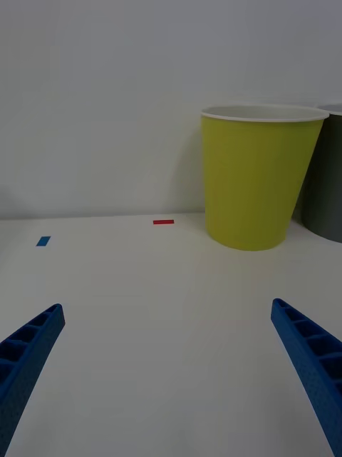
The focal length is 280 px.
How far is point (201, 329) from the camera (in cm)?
34.6
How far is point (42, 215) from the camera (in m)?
0.64
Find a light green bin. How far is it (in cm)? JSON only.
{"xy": [257, 179], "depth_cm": 42.6}
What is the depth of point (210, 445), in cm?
23.8
